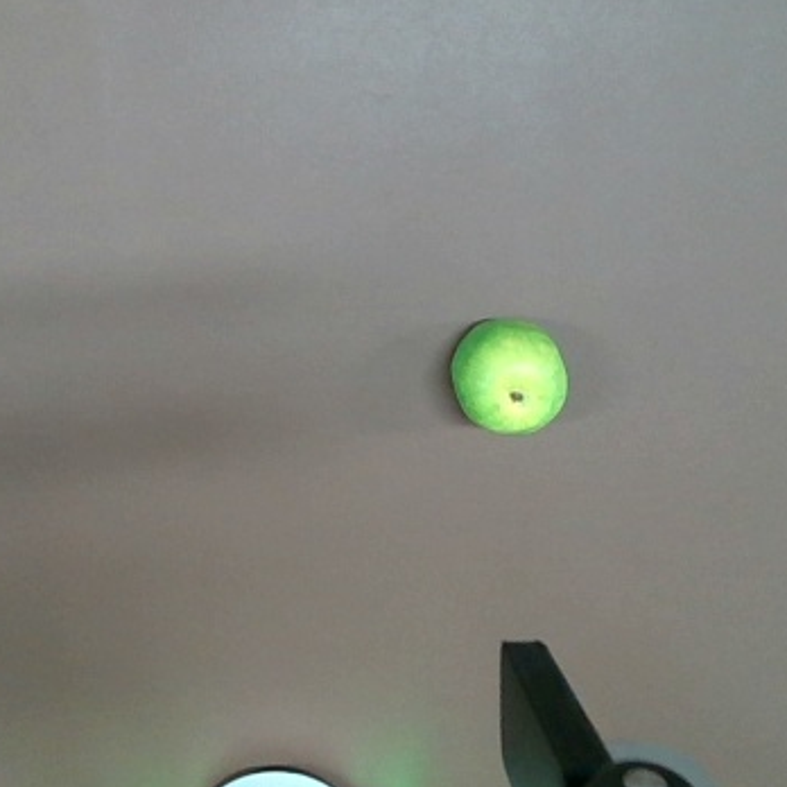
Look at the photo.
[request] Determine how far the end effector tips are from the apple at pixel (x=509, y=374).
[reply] 44.9 cm
